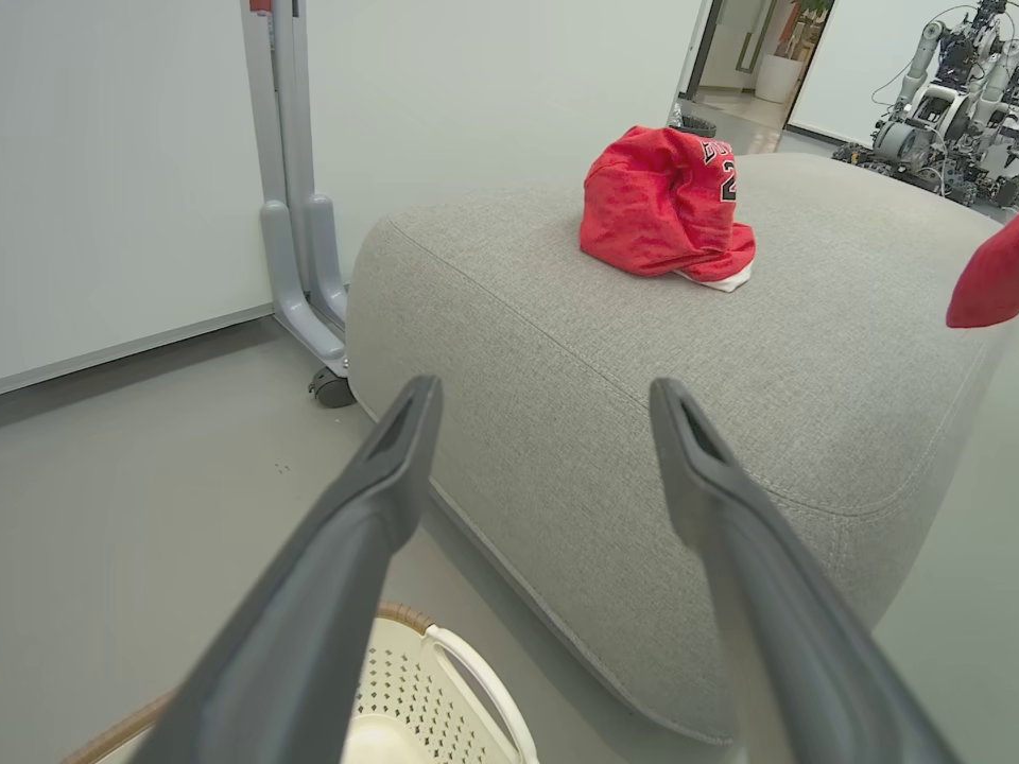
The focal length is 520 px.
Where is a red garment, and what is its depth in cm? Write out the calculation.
Pixel: (659, 229)
Edges: (585, 195), (734, 210)
Apparent size = √((734 - 585)² + (210 - 195)²) = 150 px
Actual size ≈ 11.7 cm
Distance = focal length · actual size / apparent size = 520 · 11.7 / 150 = 40.6 cm
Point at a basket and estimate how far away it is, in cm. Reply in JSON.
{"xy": [424, 719], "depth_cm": 41.3}
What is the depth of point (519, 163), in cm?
101.6
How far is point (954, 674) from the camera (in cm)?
56.9
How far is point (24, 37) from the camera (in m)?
0.454
